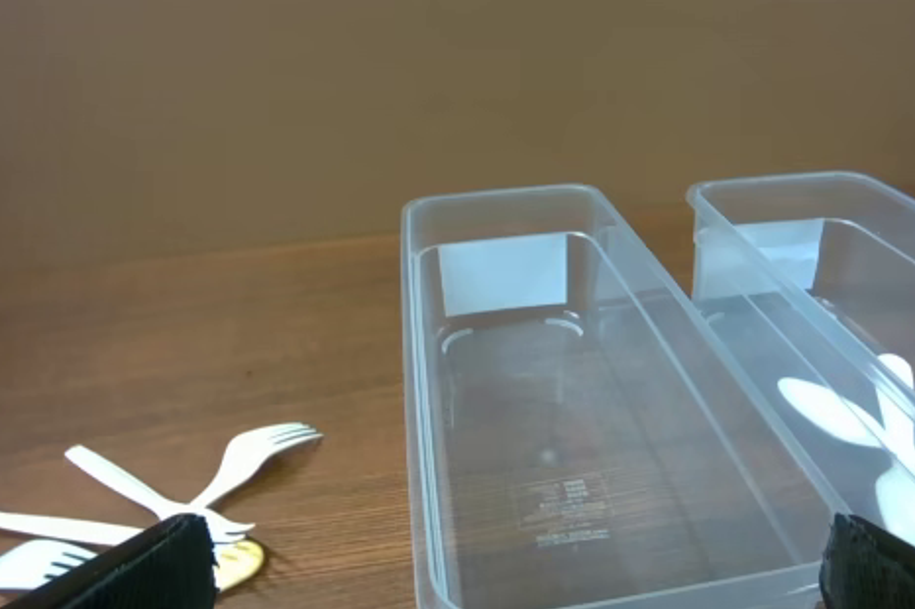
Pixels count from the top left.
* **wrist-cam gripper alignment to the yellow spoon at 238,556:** 13.0 cm left / 15.4 cm down
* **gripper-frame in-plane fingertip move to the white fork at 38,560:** 22.1 cm left / 15.4 cm down
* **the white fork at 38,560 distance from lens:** 28.9 cm
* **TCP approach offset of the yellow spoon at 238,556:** 14.3 cm
